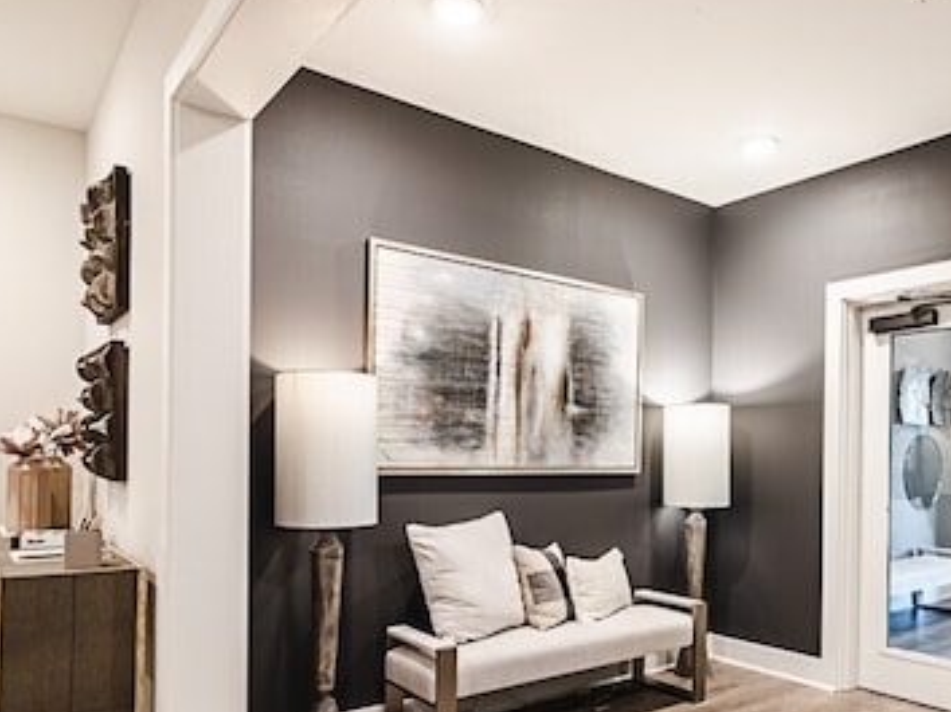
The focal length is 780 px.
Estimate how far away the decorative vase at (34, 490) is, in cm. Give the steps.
Opposite edges: (40, 457), (39, 530)
Actual size ≈ 28.9 cm
Apparent size = √((40 − 39)² + (530 − 457)²) = 73 px
Depth = focal length × actual size / apparent size = 780 × 28.9 / 73 = 308.8 cm
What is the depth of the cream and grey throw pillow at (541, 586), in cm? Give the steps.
Opposite edges: (527, 545), (545, 630)
Actual size ≈ 41.0 cm
Apparent size = √((545 − 527)² + (630 − 545)²) = 87 px
Depth = focal length × actual size / apparent size = 780 × 41.0 / 87 = 367.6 cm
